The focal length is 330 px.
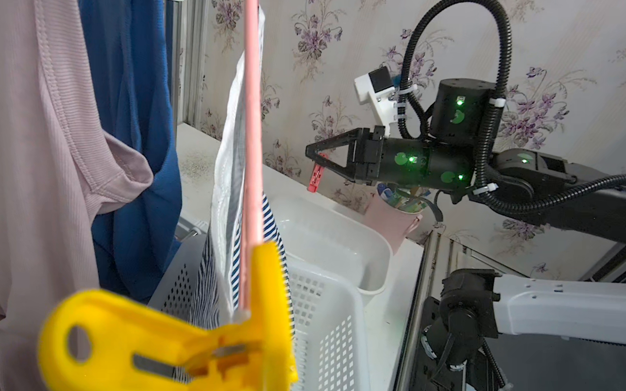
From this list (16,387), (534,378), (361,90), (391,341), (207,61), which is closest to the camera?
(16,387)

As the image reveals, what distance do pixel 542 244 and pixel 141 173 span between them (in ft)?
2.67

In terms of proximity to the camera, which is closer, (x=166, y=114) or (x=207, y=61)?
(x=166, y=114)

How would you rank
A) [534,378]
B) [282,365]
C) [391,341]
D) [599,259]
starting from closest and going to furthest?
1. [282,365]
2. [391,341]
3. [534,378]
4. [599,259]

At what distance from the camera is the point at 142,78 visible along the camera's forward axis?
0.26 m

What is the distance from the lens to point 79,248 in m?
0.22

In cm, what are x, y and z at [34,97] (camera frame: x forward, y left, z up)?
(16.6, 16.3, 5.4)

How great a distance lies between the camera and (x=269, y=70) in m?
0.83

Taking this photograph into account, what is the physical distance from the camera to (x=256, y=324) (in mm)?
66

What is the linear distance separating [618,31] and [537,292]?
433 mm

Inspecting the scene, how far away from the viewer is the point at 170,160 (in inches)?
10.39

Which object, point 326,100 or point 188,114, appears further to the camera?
point 188,114

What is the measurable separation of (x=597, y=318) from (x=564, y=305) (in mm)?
28

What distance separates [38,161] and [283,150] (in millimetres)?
737

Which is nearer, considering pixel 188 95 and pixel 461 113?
pixel 461 113

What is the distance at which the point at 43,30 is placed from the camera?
0.499ft

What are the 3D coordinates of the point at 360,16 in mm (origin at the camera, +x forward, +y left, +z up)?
(717, -90, 349)

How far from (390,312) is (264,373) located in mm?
593

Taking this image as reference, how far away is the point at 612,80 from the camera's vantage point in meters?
0.63

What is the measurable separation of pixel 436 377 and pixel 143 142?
51.2cm

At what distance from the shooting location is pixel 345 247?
0.68 metres

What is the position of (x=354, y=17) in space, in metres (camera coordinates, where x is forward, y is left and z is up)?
(0.721, -0.079, 0.351)

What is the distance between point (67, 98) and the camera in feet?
0.57
